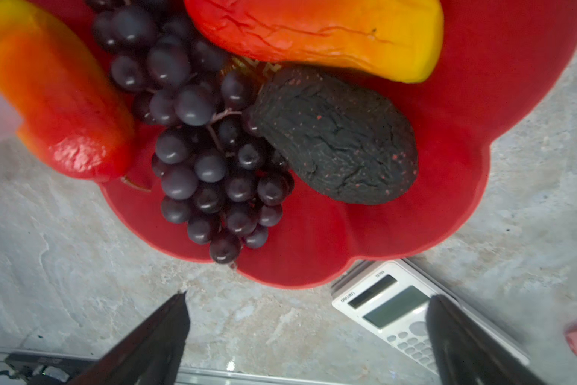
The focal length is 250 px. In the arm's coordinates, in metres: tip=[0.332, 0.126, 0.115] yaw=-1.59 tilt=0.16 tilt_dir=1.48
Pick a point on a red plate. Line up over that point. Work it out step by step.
Red plate: at (514, 37)
Going straight down, the gripper lands at: (328, 173)
Gap right in the picture ≈ 0.074 m
Gap up in the picture ≈ 0.085 m
Picture right, in the arm's axes = (cos(yaw), sin(yaw)) = (cos(-1.59), sin(-1.59)) = (-0.019, -1.000)
Picture up, in the arm's axes = (-sin(yaw), cos(yaw)) = (1.000, -0.019)
Move = gap right × picture right + gap up × picture up = 0.074 × (-0.019, -1.000) + 0.085 × (1.000, -0.019) = (0.084, -0.076) m
New position = tip + move = (0.332, 0.126) + (0.084, -0.076) = (0.416, 0.050) m
Length of the move = √(0.084² + (-0.076)²) = 0.113 m
Lined up before moving (within 0.02 m)? 0.113 ≥ 0.02, so no
